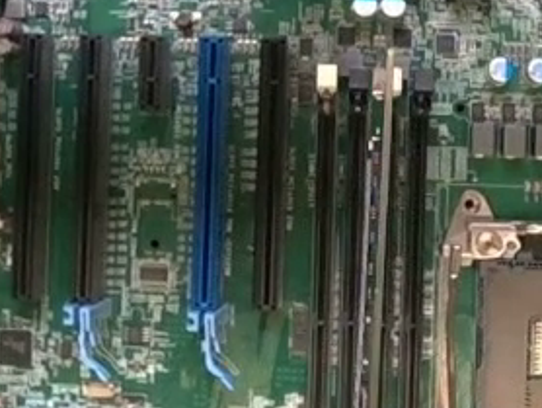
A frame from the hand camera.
Prompt: Length of the straight line joining point column 264, row 243 and the empty processor socket at column 539, row 338?
Response: about 97 millimetres

Prompt: Report the point-to-point distance between point column 270, row 244 and point column 82, row 127.
Response: about 74 millimetres

Prompt: Judging from the image, how far is point column 275, row 266 from point column 168, row 147?
Response: about 55 millimetres

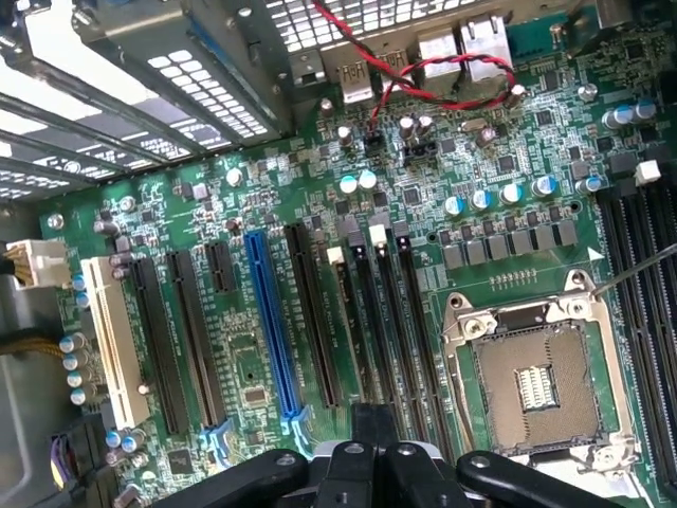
Prompt: Length of the straight line joining the CPU socket at column 530, row 372 and point column 217, row 155?
Response: about 187 millimetres

Prompt: Report the point-to-point distance between point column 482, row 39 and point column 57, row 405.
Response: about 265 millimetres

Prompt: Judging from the image, how far is point column 260, row 170 from point column 551, row 184?
Response: about 136 millimetres

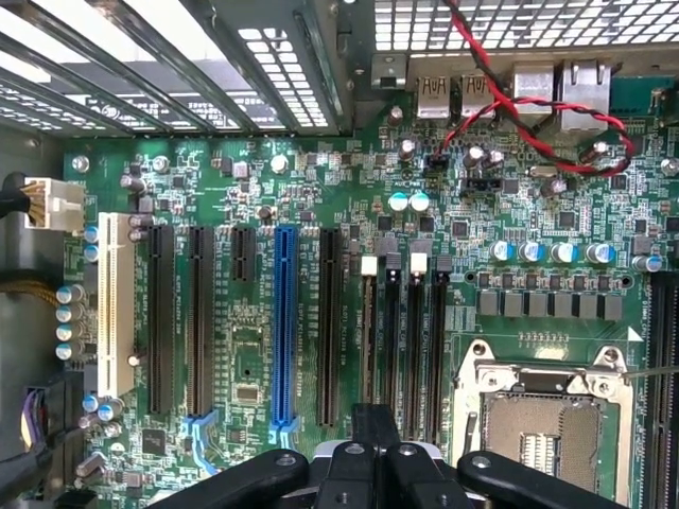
Prompt: Length of the straight line joining the ram at column 368, row 329 and the CPU socket at column 546, row 419?
Response: about 92 millimetres

Prompt: Report the point-to-point distance between point column 59, row 189 and point column 463, row 404.
Response: about 208 millimetres

Prompt: Judging from the image, how far is point column 662, row 94 from point column 606, row 214?
Response: about 55 millimetres

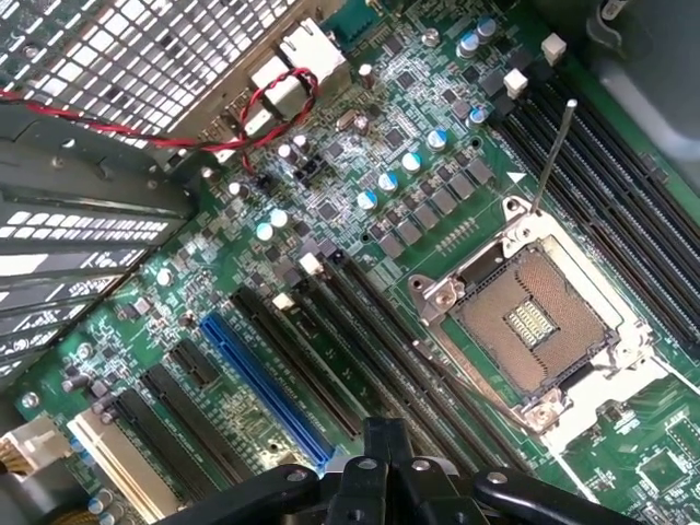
Prompt: Length of the straight line joining point column 28, row 272 and the open CPU socket at column 535, row 318?
Response: about 208 millimetres

Prompt: Report the point-to-point distance between point column 242, row 455 and point column 605, row 336.
Response: about 184 millimetres

Prompt: Judging from the image, how far is point column 248, row 324 from point column 103, row 397?
Response: about 84 millimetres

